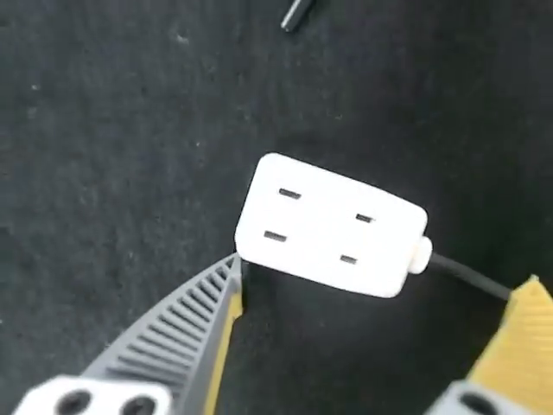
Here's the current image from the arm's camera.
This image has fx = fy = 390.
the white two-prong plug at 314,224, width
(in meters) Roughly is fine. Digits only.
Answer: 0.03
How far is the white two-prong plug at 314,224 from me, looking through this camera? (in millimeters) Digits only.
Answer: 105
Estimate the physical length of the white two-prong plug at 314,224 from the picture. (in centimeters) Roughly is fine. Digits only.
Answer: 6
